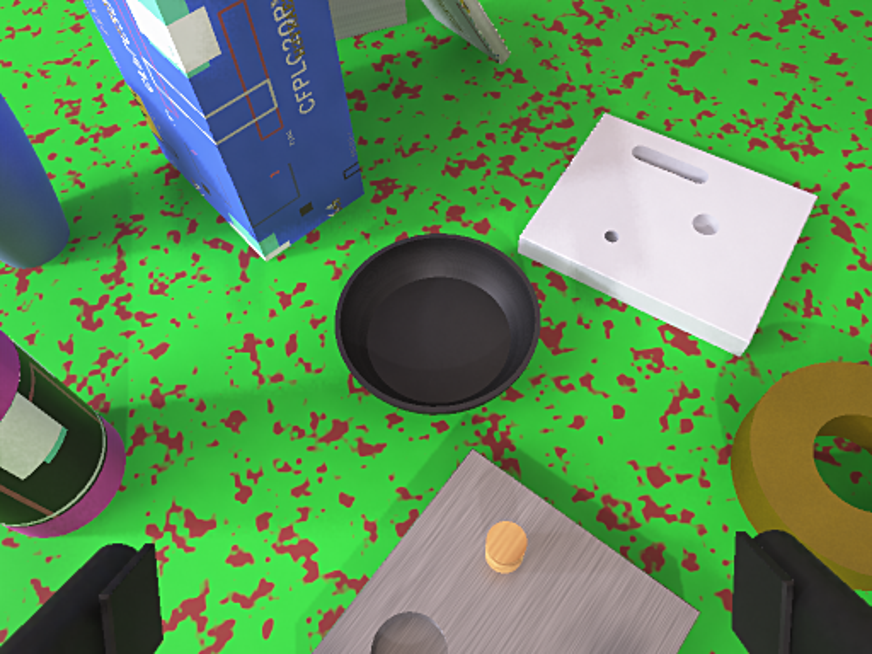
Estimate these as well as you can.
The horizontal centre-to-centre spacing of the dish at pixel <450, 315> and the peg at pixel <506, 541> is 3.3 inches.
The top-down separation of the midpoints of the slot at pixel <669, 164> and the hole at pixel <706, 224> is 1.3 inches.
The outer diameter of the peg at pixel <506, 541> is 0.5 inches.
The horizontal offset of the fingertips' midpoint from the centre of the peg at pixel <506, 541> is 1.1 inches.
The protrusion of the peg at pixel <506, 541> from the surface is 0.6 inches.
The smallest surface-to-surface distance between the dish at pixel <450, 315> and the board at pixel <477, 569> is 0.5 inches.
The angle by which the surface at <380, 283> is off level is 56 deg.
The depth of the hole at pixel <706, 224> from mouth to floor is 0.2 inches.
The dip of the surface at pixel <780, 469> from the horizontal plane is 0 deg.
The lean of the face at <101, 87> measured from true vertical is 90 deg.
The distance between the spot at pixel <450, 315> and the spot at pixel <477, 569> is 3.7 inches.
